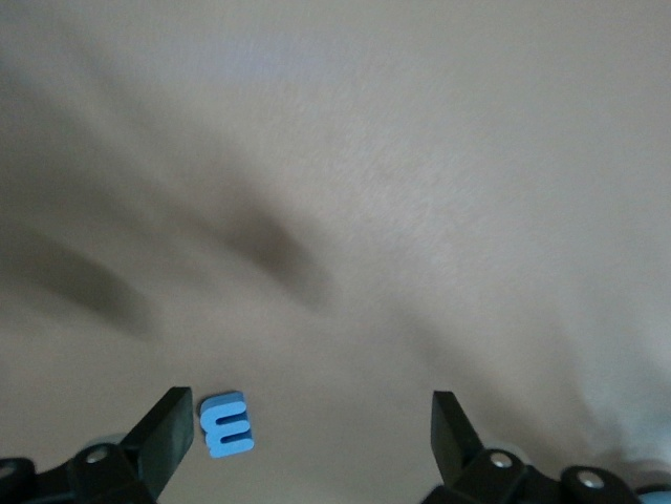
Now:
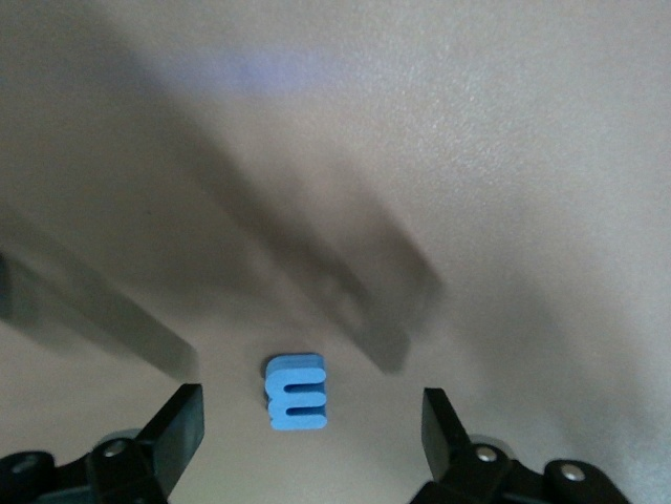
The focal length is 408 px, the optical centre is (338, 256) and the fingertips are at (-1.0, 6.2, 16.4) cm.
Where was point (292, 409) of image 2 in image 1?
[225, 438]
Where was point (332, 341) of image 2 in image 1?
[247, 379]
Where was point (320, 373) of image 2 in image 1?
[241, 405]
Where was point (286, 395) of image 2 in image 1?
[218, 427]
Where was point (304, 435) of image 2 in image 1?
[237, 458]
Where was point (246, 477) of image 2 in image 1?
out of view
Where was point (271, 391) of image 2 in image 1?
[205, 426]
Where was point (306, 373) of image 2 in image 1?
[231, 407]
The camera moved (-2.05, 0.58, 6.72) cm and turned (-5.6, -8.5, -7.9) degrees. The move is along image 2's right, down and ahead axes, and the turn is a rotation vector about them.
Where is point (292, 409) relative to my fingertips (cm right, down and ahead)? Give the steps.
In image 1: (225, 438)
Lens distortion: small
With the camera's turn undone = (225, 438) rotated by (5.6, 8.5, 7.9) degrees = (271, 375)
Disparity in y = 375 - 409 = -34 px
Pixels from centre = 375 - 256 = 119 px
Depth = (focal length * move down - pixels from centre * move ahead) / disparity = (408 * 0.58 - 119 * 6.72) / (-34) = (236.64 - 799.68) / (-34) = -563.04 / (-34) = 16.6 cm
Right of the camera = (x - centre x) * depth / focal length = (292 - 338) * 16.6 / 408 = -1.9 cm
Down from the camera = (y - centre y) * depth / focal length = (409 - 256) * 16.6 / 408 = 6.2 cm
From the fingertips = (right, down, depth) - fingertips = (-1.9, 6.2, 16.6) - (-1.0, 6.2, 16.4) = (-0.9, 0.0, 0.2) cm
Between the fingers? yes
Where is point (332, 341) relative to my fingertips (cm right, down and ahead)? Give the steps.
In image 1: (247, 379)
Lens distortion: small
With the camera's turn undone = (247, 379) rotated by (5.6, 8.5, 7.9) degrees = (298, 325)
Disparity in x = 298 - 332 = -34 px
Pixels from centre = 298 - 338 = -40 px
Depth = (focal length * move right - pixels from centre * move ahead) / disparity = (408 * (-2.05) - (-40) * 6.72) / (-34) = (-836.4 - (-268.8)) / (-34) = -567.6 / (-34) = 16.7 cm
Right of the camera = (x - centre x) * depth / focal length = (332 - 338) * 16.7 / 408 = -0.2 cm
Down from the camera = (y - centre y) * depth / focal length = (341 - 256) * 16.7 / 408 = 3.5 cm
From the fingertips = (right, down, depth) - fingertips = (-0.2, 3.5, 16.7) - (-1.0, 6.2, 16.4) = (0.8, -2.7, 0.3) cm
Between the fingers? no
